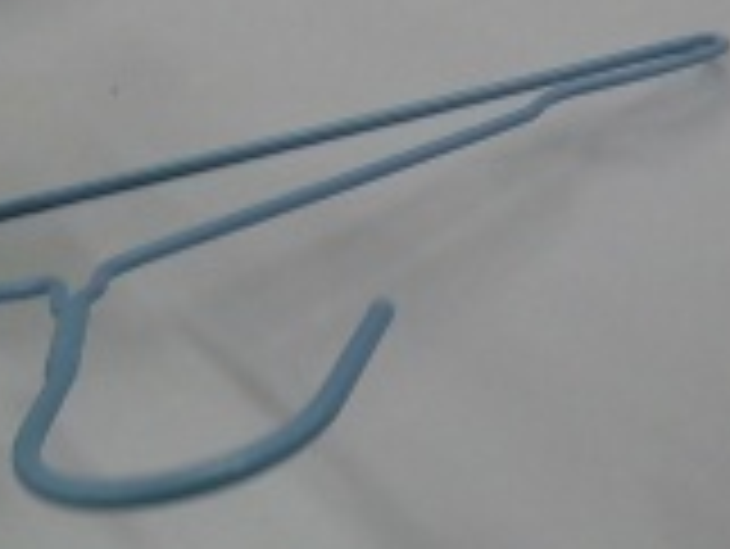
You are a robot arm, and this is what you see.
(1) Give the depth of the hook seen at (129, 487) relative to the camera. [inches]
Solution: ~8.8 in.
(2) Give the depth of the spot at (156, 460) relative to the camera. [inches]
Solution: ~9.0 in.
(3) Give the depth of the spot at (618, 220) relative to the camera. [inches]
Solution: ~10.6 in.
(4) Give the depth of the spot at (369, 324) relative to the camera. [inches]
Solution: ~9.9 in.
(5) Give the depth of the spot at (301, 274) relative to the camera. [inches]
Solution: ~10.5 in.
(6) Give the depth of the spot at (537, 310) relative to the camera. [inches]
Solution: ~9.9 in.
